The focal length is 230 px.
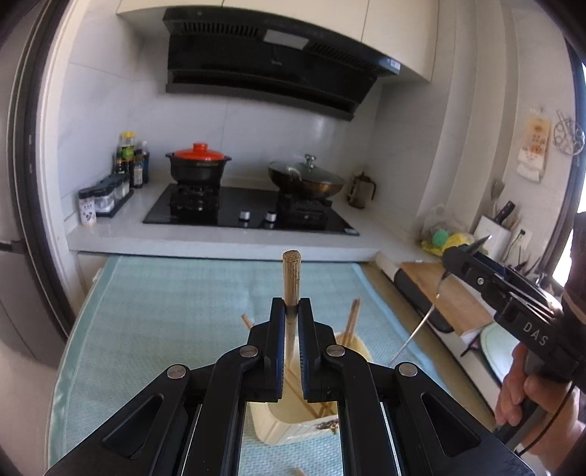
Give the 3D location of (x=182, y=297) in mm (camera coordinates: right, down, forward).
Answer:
(-246, 132, 471)

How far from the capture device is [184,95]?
0.834 m

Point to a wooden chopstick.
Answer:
[292,275]

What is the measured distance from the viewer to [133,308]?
40.0cm

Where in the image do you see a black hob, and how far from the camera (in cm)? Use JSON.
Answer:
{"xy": [249, 213], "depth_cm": 74.2}

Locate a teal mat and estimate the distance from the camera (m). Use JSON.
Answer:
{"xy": [170, 309], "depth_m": 0.431}

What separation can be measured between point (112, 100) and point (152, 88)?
246mm

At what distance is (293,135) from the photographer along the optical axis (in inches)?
42.37

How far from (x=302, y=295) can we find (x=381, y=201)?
739 millimetres

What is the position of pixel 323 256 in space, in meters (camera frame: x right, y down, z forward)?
(0.093, 0.058, 0.721)

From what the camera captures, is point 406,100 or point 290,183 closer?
point 290,183

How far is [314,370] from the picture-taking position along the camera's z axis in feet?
0.227

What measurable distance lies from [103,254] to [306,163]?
791 millimetres

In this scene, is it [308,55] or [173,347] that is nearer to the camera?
[173,347]

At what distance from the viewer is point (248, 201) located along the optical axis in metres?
0.919

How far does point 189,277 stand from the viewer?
534mm

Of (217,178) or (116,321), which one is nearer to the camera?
(116,321)

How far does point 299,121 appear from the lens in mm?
1048

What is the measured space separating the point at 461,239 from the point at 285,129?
35.96 inches

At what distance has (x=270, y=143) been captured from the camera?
106.8 cm
